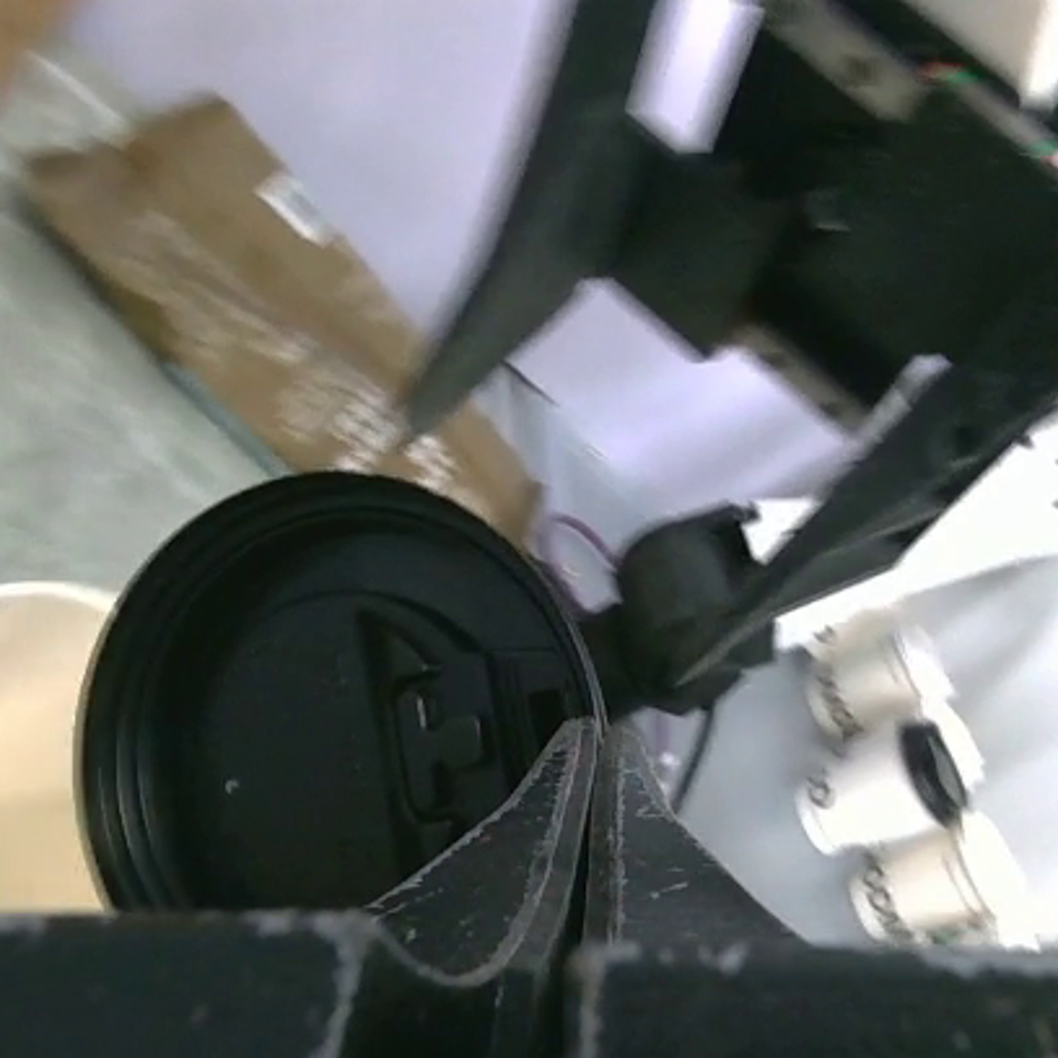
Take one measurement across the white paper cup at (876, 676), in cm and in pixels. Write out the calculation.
Physical size ≈ 12.6 cm
Edge pixels: (808, 694), (939, 661)
Size in the image = √((939 - 808)² + (694 - 661)²) = 135 px
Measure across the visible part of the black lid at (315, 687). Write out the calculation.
Physical size ≈ 8.2 cm
Edge pixels: (94, 856), (504, 543)
Size in the image = √((504 - 94)² + (856 - 543)²) = 516 px
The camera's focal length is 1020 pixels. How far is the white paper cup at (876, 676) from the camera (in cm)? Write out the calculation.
Distance from the camera = focal length × physical size / size in the image = 1020 × 12.6 / 135 = 95.2 cm
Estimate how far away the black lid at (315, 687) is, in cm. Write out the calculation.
Distance from the camera = focal length × physical size / size in the image = 1020 × 8.2 / 516 = 16.2 cm
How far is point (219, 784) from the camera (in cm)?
17.3
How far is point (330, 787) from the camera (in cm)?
17.1
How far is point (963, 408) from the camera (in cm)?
20.3
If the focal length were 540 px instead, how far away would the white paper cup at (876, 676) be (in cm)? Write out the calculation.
Distance from the camera = focal length × physical size / size in the image = 540 × 12.6 / 135 = 50.4 cm
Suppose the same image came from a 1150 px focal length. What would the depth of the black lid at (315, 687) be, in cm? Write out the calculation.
Distance from the camera = focal length × physical size / size in the image = 1150 × 8.2 / 516 = 18.3 cm
